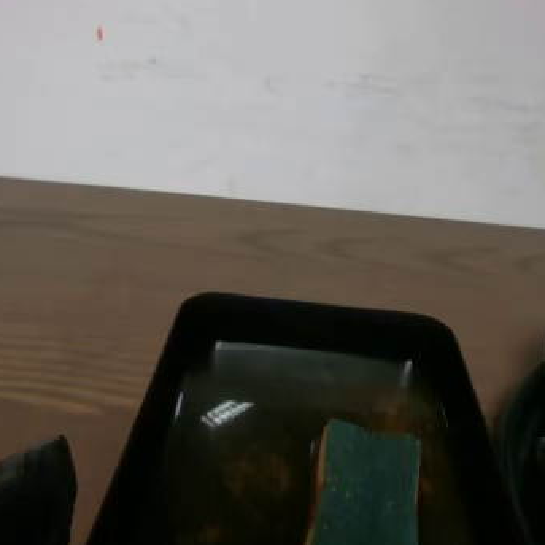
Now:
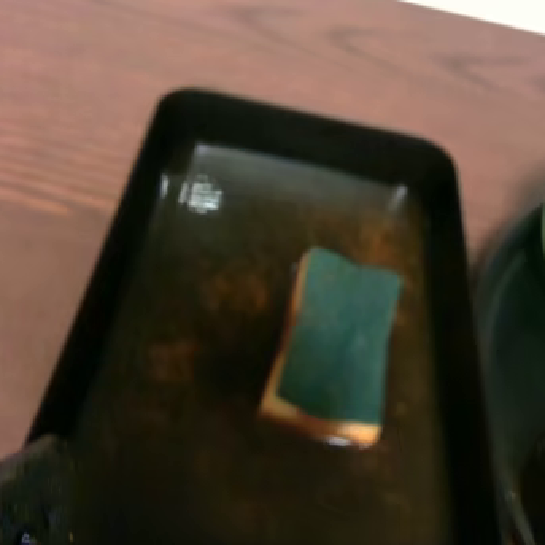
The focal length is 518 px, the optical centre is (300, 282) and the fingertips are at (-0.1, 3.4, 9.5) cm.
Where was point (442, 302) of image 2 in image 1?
[466, 463]
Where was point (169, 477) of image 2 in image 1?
out of view
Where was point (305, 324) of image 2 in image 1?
[331, 496]
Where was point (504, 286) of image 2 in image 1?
[527, 445]
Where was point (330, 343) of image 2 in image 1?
[358, 512]
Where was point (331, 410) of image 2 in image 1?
out of view
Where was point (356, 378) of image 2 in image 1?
[390, 544]
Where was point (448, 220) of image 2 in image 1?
[459, 386]
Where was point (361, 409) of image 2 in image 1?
out of view
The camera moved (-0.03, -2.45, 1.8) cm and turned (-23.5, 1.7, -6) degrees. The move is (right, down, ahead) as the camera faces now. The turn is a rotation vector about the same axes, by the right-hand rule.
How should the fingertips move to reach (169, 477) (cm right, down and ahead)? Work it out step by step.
Same point in image 1: out of view, so can't triangulate
Estimated depth ≈ 22.2 cm
Right of the camera = (x − centre x) × depth / focal length = (169 − 300) × 22.2 / 518 = -5.6 cm
Down from the camera = (y − centre y) × depth / focal length = (477 − 282) × 22.2 / 518 = 8.4 cm
Offset = (right, down, depth) − fingertips = (-5.6, 8.4, 22.2) − (-0.1, 3.4, 9.5) = (-5.5, 5.0, 12.7) cm
Between the fingers? no
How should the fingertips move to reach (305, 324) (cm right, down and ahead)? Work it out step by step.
Same point in image 1: (331, 496)
Lens distortion: small
With the camera's turn undone = (331, 496) rotated by (23.5, -1.7, 6) degrees = (304, 274)
Shift in y = 274 − 324 = -50 px
Pixels from centre = 274 − 282 = -8 px
Depth = (focal length × move down − pixels from centre × move ahead) / shift = (518 × (-2.45) − (-8) × 1.8) / (-50) = (-1269.1 − (-14.4)) / (-50) = -1254.7 / (-50) = 25.1 cm
Right of the camera = (x − centre x) × depth / focal length = (305 − 300) × 25.1 / 518 = 0.2 cm
Down from the camera = (y − centre y) × depth / focal length = (324 − 282) × 25.1 / 518 = 2.0 cm
Offset = (right, down, depth) − fingertips = (0.2, 2.0, 25.1) − (-0.1, 3.4, 9.5) = (0.3, -1.4, 15.6) cm
Between the fingers? no
